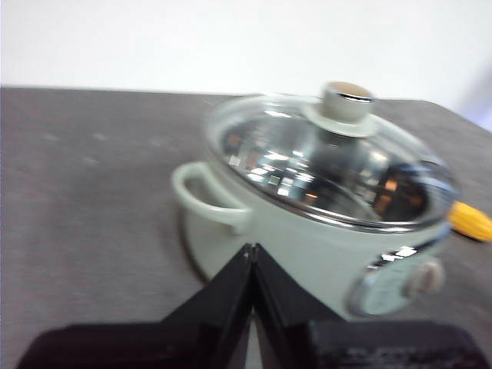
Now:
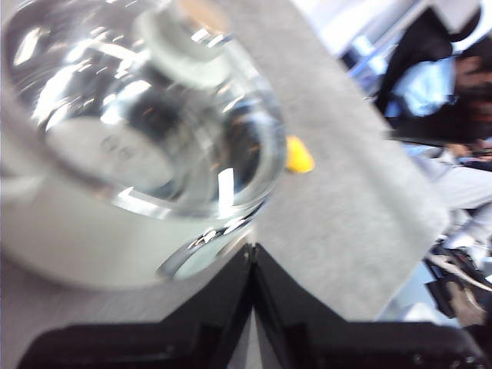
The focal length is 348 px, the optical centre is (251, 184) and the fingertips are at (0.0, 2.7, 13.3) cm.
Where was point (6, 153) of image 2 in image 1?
[228, 195]
